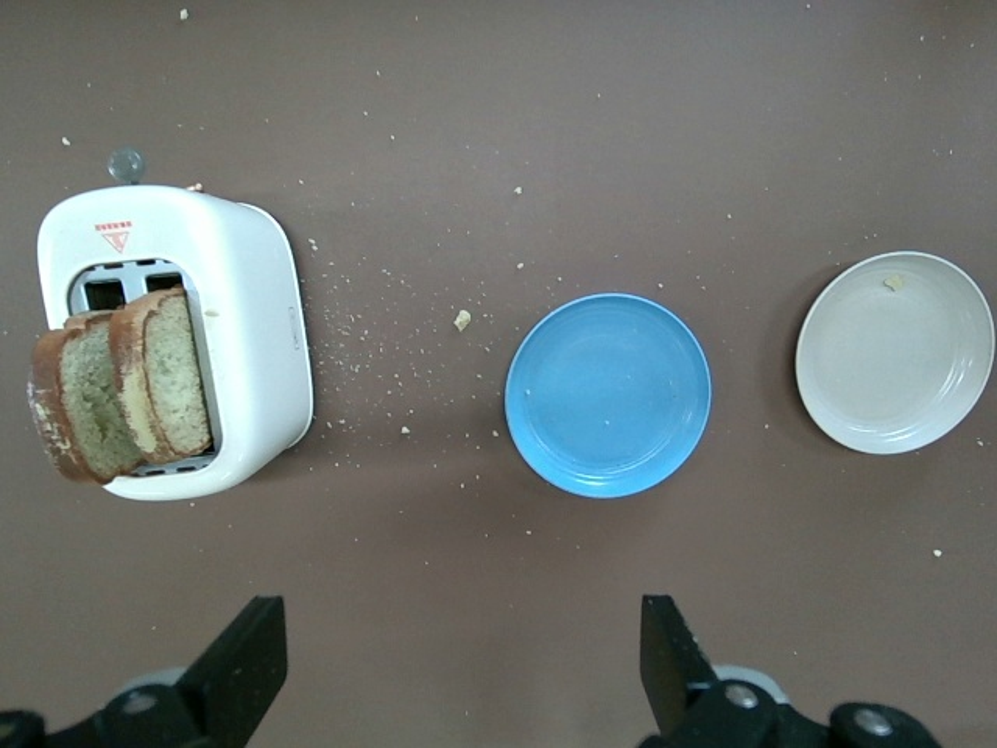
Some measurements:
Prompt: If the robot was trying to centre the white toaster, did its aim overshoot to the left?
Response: no

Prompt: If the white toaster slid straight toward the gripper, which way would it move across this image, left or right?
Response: right

